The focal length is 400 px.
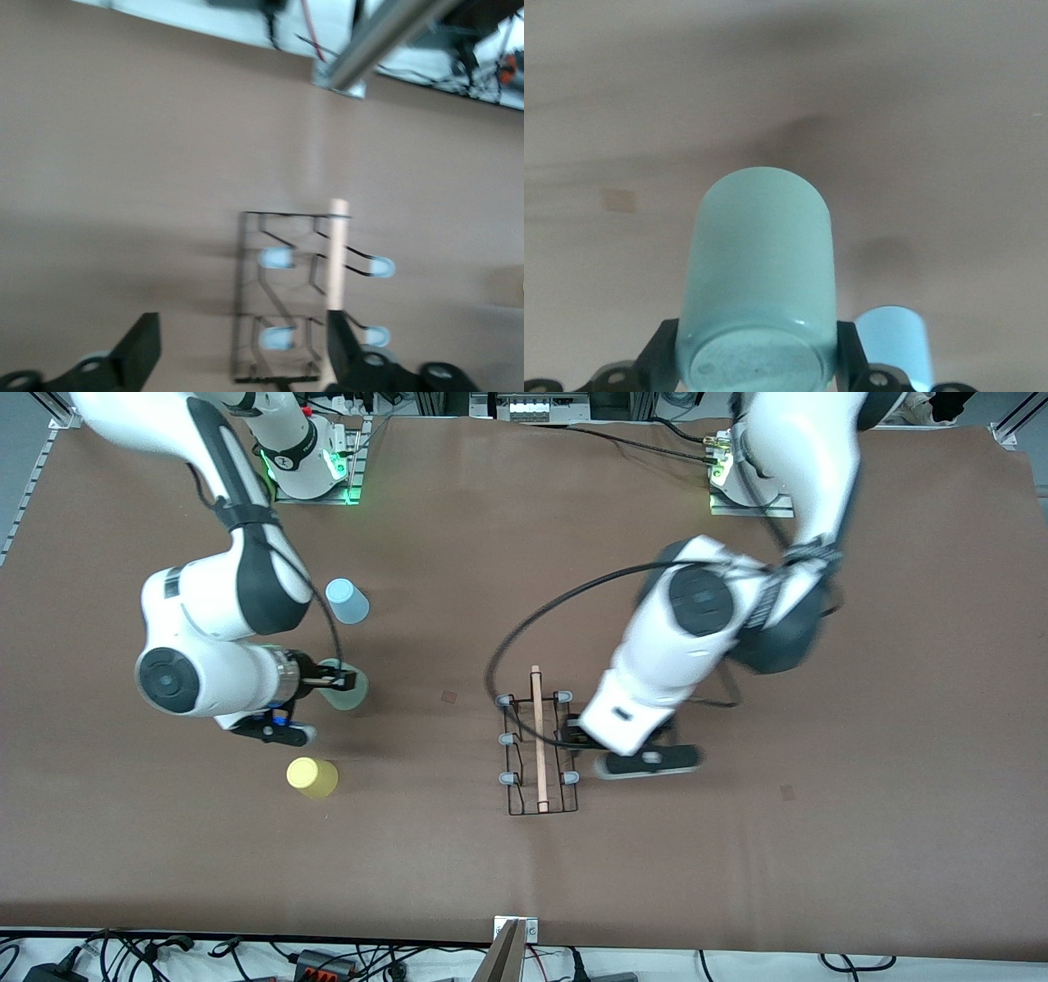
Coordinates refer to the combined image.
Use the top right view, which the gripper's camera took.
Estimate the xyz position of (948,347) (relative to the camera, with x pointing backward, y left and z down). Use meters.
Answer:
(-0.431, -0.179, 0.168)

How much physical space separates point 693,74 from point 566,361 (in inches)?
15.34

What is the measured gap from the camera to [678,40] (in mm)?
287

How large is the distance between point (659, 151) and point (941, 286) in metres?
0.296

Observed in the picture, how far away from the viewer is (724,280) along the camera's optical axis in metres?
0.137

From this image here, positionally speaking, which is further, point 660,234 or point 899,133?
point 660,234

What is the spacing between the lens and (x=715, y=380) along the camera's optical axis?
0.135 m

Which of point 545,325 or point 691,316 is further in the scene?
point 545,325

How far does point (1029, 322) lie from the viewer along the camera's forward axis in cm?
40.8

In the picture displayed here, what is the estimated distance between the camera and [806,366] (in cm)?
13.2

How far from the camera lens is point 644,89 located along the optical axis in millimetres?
306

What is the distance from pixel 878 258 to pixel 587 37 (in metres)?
0.307

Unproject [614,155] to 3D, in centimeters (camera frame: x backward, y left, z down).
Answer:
(-33.4, 14.6, -3.5)

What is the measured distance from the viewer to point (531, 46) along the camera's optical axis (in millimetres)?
294

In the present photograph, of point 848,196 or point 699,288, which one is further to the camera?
point 848,196

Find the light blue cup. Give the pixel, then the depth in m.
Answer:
(896, 344), 0.369 m

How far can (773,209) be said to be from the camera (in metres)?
0.168

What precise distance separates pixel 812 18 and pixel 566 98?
0.201 m
